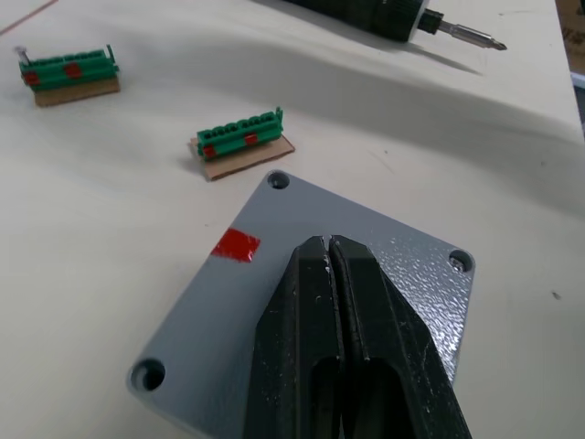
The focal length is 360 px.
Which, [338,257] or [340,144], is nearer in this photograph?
[338,257]

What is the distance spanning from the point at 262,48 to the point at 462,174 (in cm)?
17.0

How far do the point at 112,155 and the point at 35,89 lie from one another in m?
0.064

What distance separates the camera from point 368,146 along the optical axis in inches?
8.58

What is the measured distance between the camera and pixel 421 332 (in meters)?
0.064

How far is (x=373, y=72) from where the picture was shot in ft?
0.888

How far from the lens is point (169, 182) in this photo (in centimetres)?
18.5

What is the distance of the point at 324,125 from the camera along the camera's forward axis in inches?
8.82

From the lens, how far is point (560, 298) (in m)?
0.173

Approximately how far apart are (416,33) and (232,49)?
16.6 cm

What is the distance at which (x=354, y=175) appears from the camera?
20.3 cm

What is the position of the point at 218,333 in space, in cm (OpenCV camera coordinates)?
(-1.8, 2.8, 9.0)

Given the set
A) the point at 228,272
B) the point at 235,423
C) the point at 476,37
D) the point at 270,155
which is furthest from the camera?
the point at 476,37

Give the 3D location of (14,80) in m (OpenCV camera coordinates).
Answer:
(-0.170, -0.085, 0.215)

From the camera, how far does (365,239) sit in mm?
111

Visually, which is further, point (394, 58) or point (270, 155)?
point (394, 58)

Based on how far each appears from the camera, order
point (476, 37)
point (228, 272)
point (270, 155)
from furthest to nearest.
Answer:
point (476, 37), point (270, 155), point (228, 272)

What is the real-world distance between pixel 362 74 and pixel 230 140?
13.4 centimetres

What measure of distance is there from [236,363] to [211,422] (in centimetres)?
1.3

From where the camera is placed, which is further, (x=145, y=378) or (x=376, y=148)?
(x=376, y=148)

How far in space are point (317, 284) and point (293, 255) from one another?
19 millimetres

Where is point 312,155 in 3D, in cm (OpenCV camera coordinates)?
(1.1, -3.7, 20.8)

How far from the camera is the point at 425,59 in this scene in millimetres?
290
